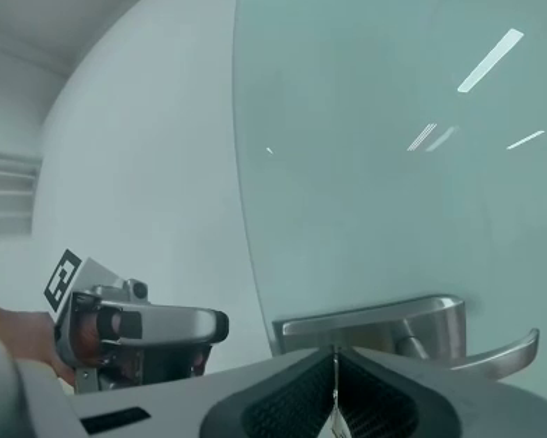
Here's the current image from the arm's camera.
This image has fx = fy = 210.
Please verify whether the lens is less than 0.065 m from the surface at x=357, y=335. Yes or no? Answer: No
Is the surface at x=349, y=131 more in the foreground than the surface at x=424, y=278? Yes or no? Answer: No
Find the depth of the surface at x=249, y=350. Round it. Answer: 0.23 m
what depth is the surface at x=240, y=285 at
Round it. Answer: 0.24 m
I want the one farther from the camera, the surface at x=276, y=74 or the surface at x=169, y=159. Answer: The surface at x=169, y=159
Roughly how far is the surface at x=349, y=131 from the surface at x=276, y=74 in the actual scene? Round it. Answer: 0.11 m
